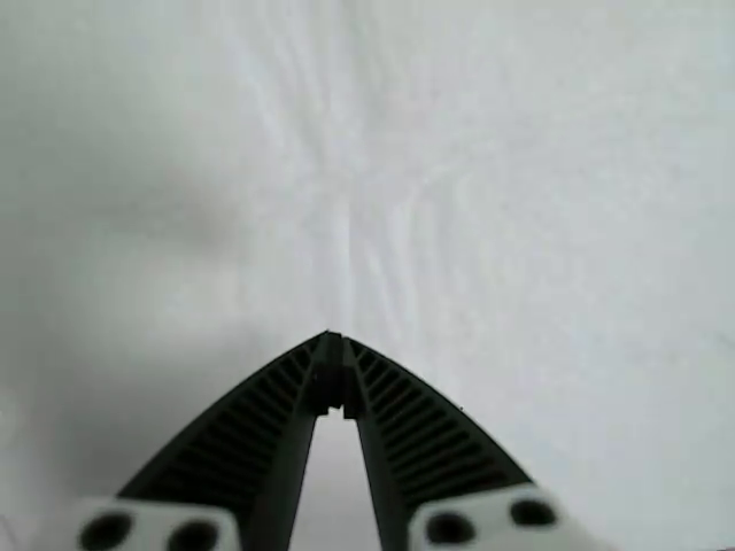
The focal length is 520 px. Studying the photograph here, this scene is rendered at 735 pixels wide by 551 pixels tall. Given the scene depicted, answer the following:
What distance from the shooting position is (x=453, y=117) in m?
0.129

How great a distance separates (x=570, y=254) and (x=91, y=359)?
5.75 inches

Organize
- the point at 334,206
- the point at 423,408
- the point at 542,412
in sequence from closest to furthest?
the point at 423,408, the point at 334,206, the point at 542,412

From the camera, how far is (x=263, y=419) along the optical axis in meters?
0.097

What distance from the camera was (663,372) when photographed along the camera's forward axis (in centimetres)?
18.1

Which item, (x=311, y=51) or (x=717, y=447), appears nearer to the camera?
(x=311, y=51)

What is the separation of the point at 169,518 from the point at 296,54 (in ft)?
0.312

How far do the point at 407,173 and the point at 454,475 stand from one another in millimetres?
77

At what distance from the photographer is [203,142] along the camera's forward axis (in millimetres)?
127

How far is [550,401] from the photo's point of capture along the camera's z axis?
0.183 meters

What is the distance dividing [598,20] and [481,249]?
0.063 meters

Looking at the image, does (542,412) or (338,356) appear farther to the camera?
(542,412)

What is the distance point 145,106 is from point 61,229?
0.041 metres

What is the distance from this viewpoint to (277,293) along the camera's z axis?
151 mm

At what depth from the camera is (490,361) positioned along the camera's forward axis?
0.562 feet

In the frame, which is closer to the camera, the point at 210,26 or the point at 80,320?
the point at 210,26

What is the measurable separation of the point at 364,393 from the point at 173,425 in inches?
3.85

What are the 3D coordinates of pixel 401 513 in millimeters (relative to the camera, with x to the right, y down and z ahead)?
(7, 36, 78)

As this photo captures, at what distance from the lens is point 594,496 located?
0.212 meters

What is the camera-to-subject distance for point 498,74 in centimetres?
12.5

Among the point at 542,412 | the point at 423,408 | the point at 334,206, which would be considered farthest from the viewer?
the point at 542,412

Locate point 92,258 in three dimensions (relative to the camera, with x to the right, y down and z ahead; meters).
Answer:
(-0.071, -0.003, 0.141)

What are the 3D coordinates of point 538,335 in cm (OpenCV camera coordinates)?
(5.8, 2.1, 16.7)
